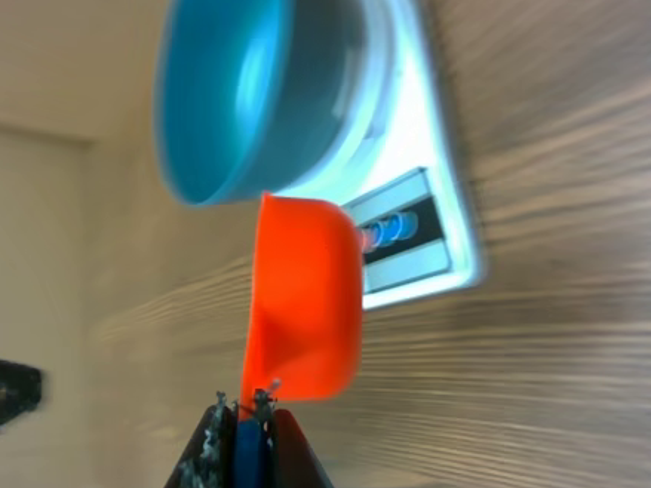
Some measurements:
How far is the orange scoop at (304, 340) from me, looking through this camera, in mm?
116 mm
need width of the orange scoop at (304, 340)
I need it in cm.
2.7 cm
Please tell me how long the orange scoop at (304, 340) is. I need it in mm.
53 mm
